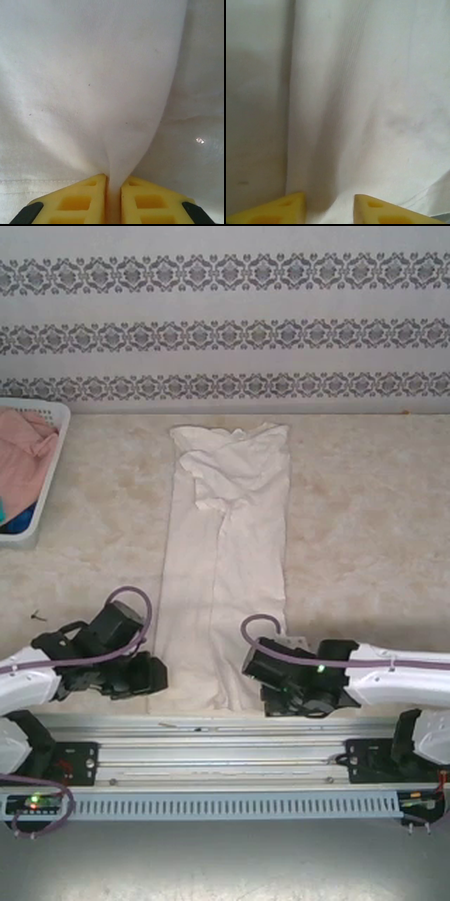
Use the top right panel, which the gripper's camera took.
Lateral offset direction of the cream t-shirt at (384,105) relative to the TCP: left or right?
Easy: right.

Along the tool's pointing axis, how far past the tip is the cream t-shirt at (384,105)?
1 in.

